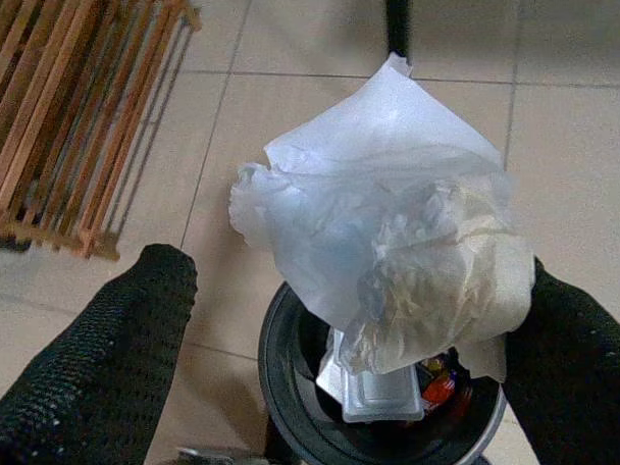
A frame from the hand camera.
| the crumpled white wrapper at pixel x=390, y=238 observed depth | 7cm |
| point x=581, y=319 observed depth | 7cm |
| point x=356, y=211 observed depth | 9cm |
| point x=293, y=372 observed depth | 51cm |
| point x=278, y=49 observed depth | 83cm |
